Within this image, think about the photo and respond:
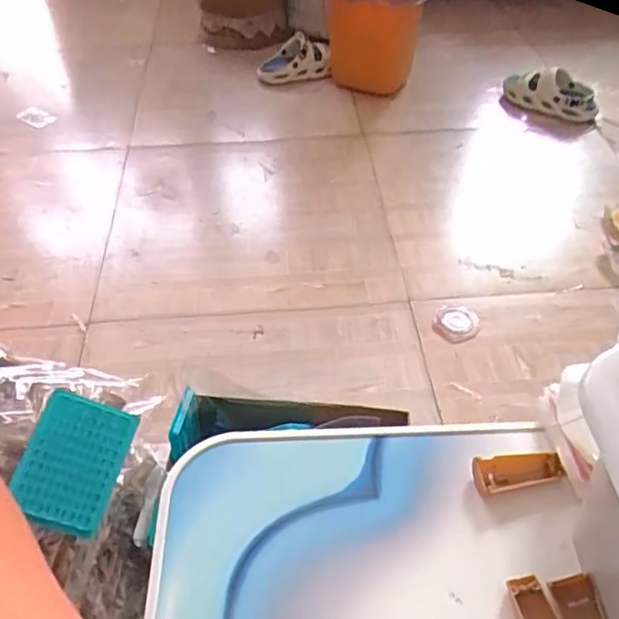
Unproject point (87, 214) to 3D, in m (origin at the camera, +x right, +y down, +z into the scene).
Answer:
(-0.523, -0.224, 1.436)

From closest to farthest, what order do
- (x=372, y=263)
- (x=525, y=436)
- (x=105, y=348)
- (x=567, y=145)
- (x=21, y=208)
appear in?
1. (x=525, y=436)
2. (x=105, y=348)
3. (x=372, y=263)
4. (x=21, y=208)
5. (x=567, y=145)

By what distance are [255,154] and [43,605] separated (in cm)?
141.1

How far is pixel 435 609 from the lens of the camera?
296 millimetres

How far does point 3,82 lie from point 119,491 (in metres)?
1.46

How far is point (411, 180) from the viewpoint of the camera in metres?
1.38

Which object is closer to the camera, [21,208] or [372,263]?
[372,263]

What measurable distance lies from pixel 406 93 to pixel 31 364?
1.19m

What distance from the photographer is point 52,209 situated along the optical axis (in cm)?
143.4

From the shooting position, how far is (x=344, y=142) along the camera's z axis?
57.58 inches

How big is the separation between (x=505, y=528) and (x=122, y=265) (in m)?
1.05

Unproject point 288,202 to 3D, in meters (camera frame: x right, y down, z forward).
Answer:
(-0.046, -0.241, 1.371)

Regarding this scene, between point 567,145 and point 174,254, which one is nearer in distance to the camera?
point 174,254

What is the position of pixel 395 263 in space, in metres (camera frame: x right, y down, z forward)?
(0.173, -0.092, 1.227)

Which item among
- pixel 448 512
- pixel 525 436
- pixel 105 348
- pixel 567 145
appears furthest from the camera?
pixel 567 145

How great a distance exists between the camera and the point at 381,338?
1.09m

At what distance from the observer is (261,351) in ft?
3.45

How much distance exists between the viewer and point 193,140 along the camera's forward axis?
1551 mm

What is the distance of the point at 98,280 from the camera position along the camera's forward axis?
3.809ft

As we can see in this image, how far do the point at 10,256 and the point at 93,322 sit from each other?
0.27m

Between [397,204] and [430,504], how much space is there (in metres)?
1.06

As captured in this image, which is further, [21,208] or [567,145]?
[567,145]

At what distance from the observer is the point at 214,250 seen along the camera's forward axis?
1256mm
